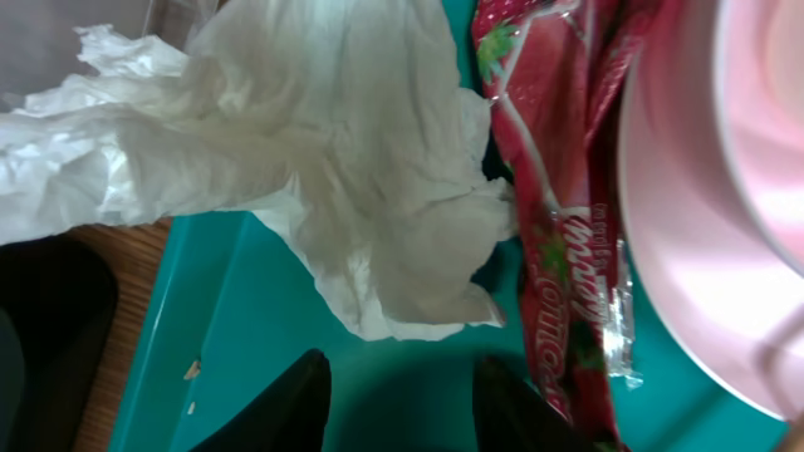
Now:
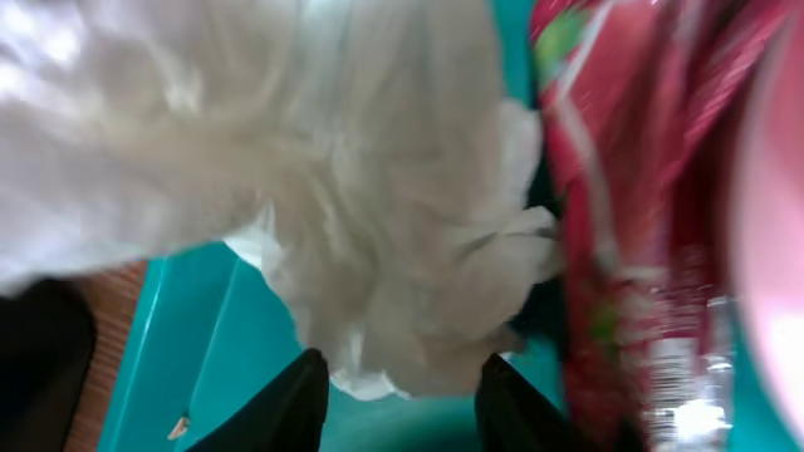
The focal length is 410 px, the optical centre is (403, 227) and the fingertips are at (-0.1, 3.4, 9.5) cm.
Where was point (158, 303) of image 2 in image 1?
[178, 266]
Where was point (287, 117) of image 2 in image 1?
[296, 115]
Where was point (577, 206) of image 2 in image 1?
[523, 171]
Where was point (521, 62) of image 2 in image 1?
[471, 62]
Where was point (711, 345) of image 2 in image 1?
[618, 279]
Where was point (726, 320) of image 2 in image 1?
[624, 259]
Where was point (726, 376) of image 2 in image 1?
[628, 302]
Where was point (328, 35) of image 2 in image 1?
[325, 51]
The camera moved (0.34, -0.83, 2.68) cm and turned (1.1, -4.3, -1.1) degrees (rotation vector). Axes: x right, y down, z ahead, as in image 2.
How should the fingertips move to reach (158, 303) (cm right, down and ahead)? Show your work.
In image 1: (178, 266)
Lens distortion: small
With the camera's turn undone = (178, 266) rotated by (-1.1, 4.3, 1.1) degrees = (215, 268)
Parallax in x = 215 - 158 = 57 px
Pixels from centre = 215 - 403 = -188 px
Depth = (focal length * move right - pixels from centre * move ahead) / parallax = (410 * 0.34 - (-188) * 2.68) / 57 = (139.4 - (-503.84)) / 57 = 643.24 / 57 = 11.3 cm
Right of the camera = (x - centre x) * depth / focal length = (158 - 403) * 11.3 / 410 = -6.8 cm
Down from the camera = (y - centre y) * depth / focal length = (303 - 227) * 11.3 / 410 = 2.1 cm
Offset = (right, down, depth) - fingertips = (-6.8, 2.1, 11.3) - (-0.1, 3.4, 9.5) = (-6.7, -1.3, 1.8) cm
Between the fingers? no
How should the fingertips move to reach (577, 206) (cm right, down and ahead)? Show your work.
In image 1: (523, 171)
Lens distortion: small
With the camera's turn undone = (523, 171) rotated by (-1.1, 4.3, 1.1) degrees = (558, 180)
Parallax in y = 180 - 206 = -26 px
Pixels from centre = 180 - 227 = -47 px
Depth = (focal length * move down - pixels from centre * move ahead) / parallax = (410 * (-0.83) - (-47) * 2.68) / (-26) = (-340.3 - (-125.96)) / (-26) = -214.34 / (-26) = 8.2 cm
Right of the camera = (x - centre x) * depth / focal length = (577 - 403) * 8.2 / 410 = 3.5 cm
Down from the camera = (y - centre y) * depth / focal length = (206 - 227) * 8.2 / 410 = -0.4 cm
Offset = (right, down, depth) - fingertips = (3.5, -0.4, 8.2) - (-0.1, 3.4, 9.5) = (3.6, -3.8, -1.3) cm
Between the fingers? no
